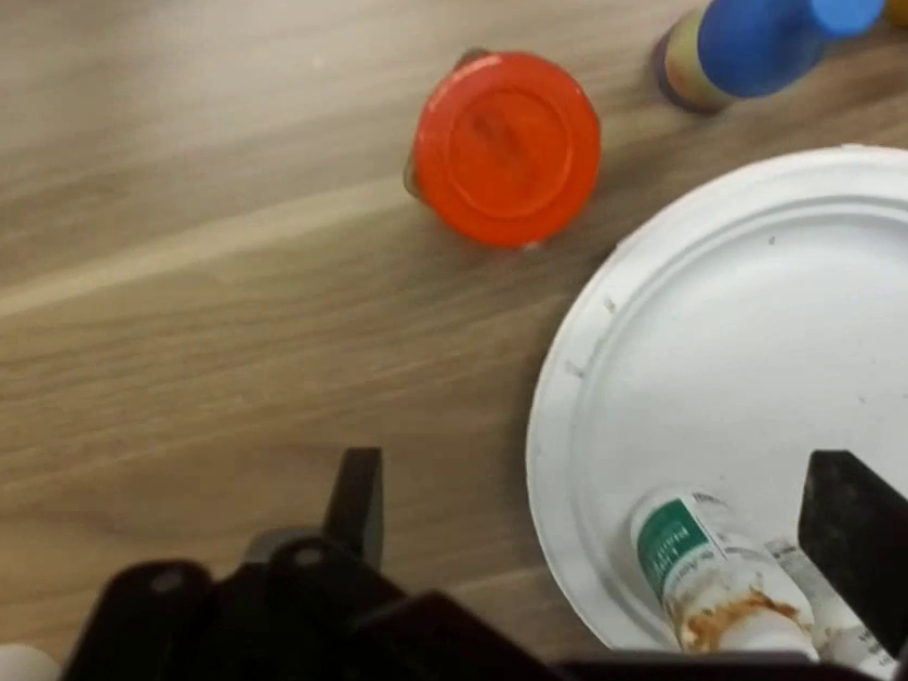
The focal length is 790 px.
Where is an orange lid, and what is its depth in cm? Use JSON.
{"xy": [508, 138], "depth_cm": 18.4}
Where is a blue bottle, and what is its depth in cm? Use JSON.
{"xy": [742, 46], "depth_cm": 20.8}
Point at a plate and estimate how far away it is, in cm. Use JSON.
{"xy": [854, 305], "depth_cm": 29.7}
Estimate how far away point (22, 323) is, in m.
0.30
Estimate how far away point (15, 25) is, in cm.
28.0
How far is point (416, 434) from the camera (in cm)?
31.3
